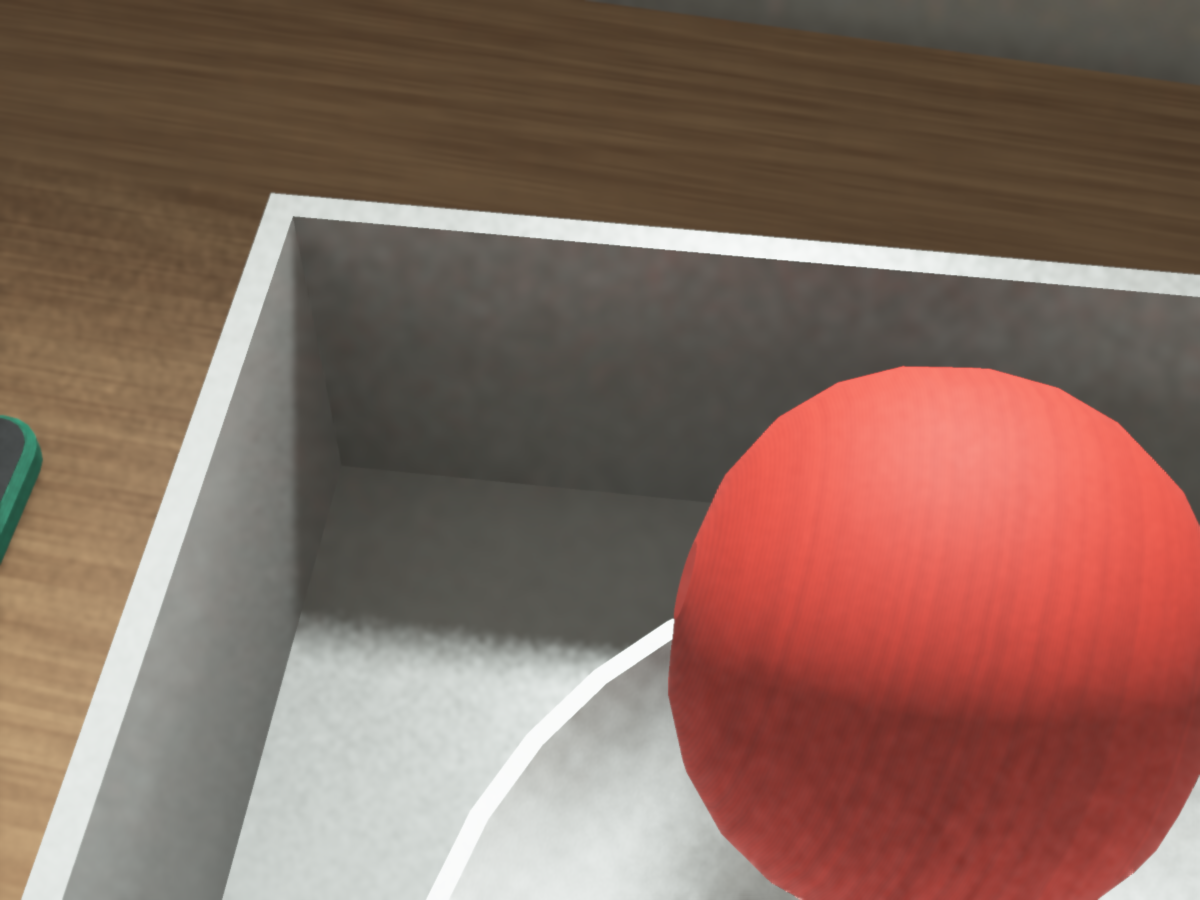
depth of point (404, 613)
Roughly is fine. Answer: 33 cm.
Distance of point (887, 506) from the lens? Roughly is fine. Answer: 21 cm.
Which object, point (589, 263) or point (563, 39), has more distance to the camera? Answer: Point (563, 39).
ok so point (943, 817) and point (810, 288), which one is further away from the camera in this shot Answer: Point (810, 288).
